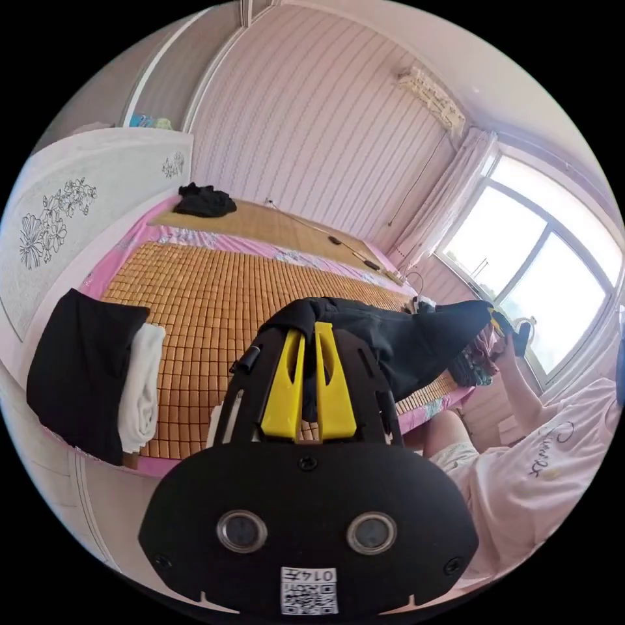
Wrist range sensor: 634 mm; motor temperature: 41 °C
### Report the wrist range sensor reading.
The wrist range sensor reads 634 mm.

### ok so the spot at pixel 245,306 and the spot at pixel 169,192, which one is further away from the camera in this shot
spot at pixel 169,192

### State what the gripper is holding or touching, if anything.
The gripper is at the edge of a piece of black clothing and appears to be holding it.

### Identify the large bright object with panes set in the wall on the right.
It is a window.

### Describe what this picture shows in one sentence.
A fisheye view from a gripper with yellow fingers shows a person in a bedroom beside a bed covered with a tiled mat, with dark clothing lying on it and a bright window to the right.

